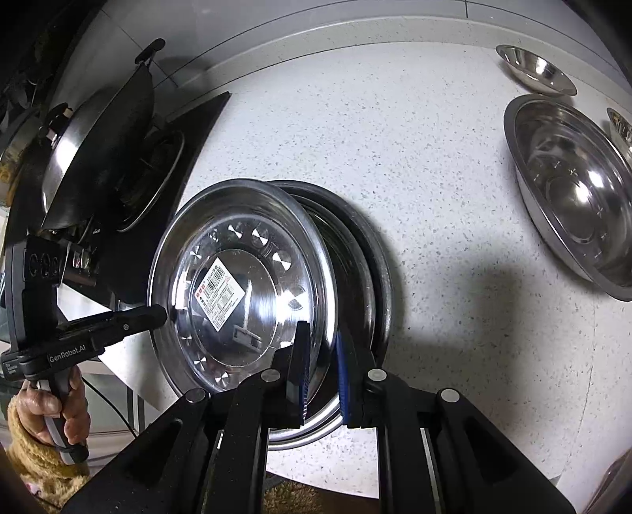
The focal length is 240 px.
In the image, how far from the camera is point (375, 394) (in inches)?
2.84

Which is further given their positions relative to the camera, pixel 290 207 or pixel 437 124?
pixel 437 124

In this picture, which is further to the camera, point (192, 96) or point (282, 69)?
point (192, 96)

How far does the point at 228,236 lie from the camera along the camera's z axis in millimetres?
164

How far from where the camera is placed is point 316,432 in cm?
11.4

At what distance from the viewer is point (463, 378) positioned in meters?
0.121

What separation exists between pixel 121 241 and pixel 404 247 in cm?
41.6

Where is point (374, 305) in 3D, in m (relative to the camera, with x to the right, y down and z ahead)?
(0.032, 0.022, 0.131)

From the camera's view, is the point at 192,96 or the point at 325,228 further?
the point at 192,96

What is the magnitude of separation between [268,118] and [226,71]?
24.4 centimetres

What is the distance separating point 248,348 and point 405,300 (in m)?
0.103

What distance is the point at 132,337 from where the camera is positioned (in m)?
0.240

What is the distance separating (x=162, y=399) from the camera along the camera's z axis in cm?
19.4

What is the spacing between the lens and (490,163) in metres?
0.153

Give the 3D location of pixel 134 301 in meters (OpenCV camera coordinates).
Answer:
(-0.238, 0.045, 0.250)

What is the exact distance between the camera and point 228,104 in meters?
0.324

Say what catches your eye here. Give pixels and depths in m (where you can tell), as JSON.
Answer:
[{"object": "speckled white countertop", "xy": [434, 237], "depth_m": 0.155}, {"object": "lidded wok", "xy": [98, 131]}, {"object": "large steel bowl", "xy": [572, 198]}, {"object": "labelled steel plate", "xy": [240, 285], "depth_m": 0.151}]

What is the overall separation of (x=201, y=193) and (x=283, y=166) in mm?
90
